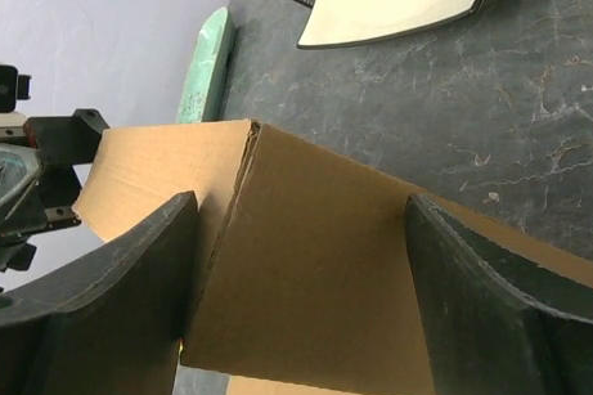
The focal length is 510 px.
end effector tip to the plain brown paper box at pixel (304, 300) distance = 3 centimeters
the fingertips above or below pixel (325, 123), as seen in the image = below
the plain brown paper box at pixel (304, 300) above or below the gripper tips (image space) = below
